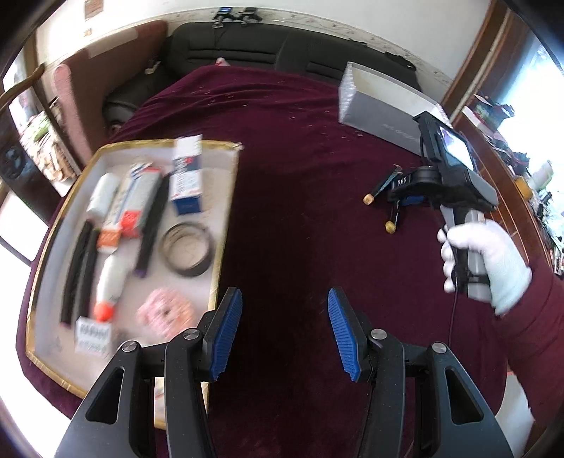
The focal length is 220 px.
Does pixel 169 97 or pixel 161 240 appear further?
pixel 169 97

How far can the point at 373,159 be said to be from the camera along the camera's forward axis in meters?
0.356

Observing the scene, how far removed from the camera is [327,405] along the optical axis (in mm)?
159

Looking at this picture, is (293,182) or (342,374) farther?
(293,182)

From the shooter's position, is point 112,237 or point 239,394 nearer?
point 239,394

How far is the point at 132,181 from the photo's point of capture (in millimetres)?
209

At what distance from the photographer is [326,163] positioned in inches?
12.59

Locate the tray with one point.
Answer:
(225, 197)

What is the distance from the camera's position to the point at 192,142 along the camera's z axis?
0.791ft

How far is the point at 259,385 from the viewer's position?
0.531 ft

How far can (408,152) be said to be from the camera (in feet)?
1.354

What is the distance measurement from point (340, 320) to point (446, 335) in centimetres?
25.6

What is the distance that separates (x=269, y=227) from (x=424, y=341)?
0.243 metres

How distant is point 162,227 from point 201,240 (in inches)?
2.04

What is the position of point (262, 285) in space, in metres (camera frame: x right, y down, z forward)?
(-0.020, 0.047, 0.210)

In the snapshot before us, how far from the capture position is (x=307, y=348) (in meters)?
0.187

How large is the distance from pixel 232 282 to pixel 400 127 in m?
0.444

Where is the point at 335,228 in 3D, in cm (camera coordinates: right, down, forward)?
(6.4, -1.3, 26.1)
